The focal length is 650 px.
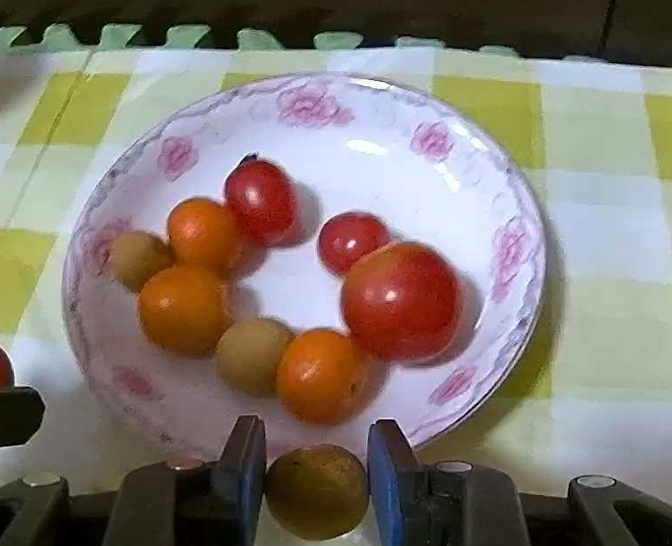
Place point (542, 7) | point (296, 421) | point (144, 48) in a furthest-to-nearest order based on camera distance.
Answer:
point (144, 48), point (542, 7), point (296, 421)

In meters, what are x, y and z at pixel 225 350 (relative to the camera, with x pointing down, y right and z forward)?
(0.027, -0.039, 0.228)

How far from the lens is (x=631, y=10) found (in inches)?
11.87

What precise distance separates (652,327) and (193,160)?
21.1 centimetres

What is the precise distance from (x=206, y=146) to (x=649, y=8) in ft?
0.782

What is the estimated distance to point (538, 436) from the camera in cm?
22.8

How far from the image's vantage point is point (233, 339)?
22.7 centimetres

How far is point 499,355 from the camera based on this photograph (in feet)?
0.702

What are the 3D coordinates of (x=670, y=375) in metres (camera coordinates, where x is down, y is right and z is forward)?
(0.040, 0.133, 0.234)

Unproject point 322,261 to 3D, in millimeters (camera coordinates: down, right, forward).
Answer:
(-4, -5, 258)

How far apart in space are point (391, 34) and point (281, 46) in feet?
0.206

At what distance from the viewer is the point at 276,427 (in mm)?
226

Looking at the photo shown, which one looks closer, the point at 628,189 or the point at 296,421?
the point at 296,421

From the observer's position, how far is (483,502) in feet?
0.284

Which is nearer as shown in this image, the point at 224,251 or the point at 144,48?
the point at 224,251

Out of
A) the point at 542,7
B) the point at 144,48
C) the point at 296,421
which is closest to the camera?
the point at 296,421

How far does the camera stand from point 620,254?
26.6 centimetres

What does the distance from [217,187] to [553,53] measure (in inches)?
7.88

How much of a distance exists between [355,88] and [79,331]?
159 millimetres

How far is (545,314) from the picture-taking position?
0.836 ft

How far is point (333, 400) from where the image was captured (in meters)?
0.213

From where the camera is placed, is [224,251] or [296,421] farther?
[224,251]

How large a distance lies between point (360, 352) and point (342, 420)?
0.083ft
